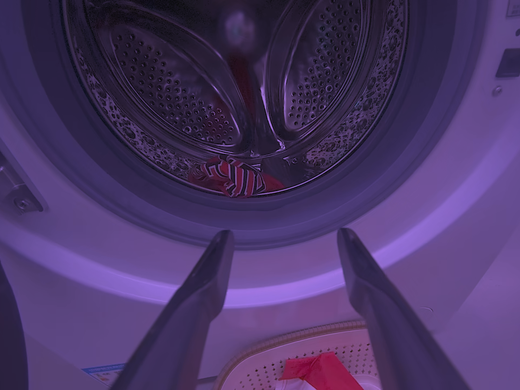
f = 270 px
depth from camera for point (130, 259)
about 259 mm
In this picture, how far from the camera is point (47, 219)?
about 224 mm
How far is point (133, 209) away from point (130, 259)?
about 61 mm
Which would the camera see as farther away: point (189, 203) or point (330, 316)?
point (330, 316)
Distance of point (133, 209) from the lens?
about 226 mm
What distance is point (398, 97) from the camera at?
about 210 mm
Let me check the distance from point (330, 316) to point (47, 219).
about 310 mm
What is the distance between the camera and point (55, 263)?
about 234 mm
